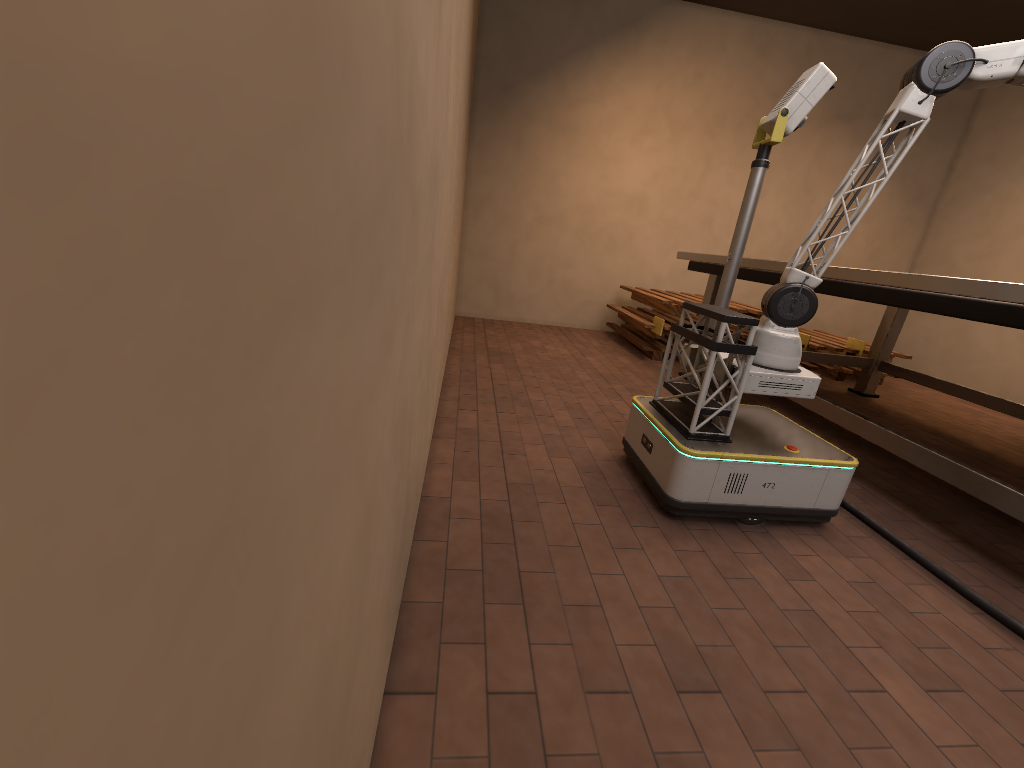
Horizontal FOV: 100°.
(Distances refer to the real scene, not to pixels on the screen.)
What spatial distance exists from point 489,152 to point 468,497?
366.2 centimetres

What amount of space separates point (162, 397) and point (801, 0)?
5.352m

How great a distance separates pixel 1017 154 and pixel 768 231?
208.4 centimetres

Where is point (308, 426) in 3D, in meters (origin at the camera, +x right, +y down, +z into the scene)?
(-0.128, 0.027, 0.272)

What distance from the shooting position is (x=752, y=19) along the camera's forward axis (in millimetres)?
3906

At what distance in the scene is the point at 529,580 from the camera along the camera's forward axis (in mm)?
1148

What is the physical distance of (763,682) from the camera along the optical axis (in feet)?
3.112

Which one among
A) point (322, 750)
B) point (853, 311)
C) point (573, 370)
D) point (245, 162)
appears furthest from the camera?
point (853, 311)

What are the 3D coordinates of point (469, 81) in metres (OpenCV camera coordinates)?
(-0.275, -1.957, 2.786)

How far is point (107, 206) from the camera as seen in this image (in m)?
0.108

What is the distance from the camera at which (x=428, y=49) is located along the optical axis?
682mm

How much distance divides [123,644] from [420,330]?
2.775ft

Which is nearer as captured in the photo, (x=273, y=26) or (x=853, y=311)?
(x=273, y=26)

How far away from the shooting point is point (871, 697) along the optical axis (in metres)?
0.946

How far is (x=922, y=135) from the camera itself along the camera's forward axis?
437.3cm

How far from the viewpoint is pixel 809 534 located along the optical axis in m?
1.511

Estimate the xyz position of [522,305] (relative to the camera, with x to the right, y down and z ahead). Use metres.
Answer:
(0.112, -0.836, 4.584)

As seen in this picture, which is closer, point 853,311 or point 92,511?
point 92,511

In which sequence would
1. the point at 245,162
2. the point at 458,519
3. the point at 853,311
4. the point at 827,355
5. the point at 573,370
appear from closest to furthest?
the point at 245,162, the point at 458,519, the point at 573,370, the point at 827,355, the point at 853,311

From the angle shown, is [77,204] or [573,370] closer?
[77,204]

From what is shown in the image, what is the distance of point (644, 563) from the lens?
4.154ft

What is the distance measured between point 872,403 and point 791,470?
2567 millimetres

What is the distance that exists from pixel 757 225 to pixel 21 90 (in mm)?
5428
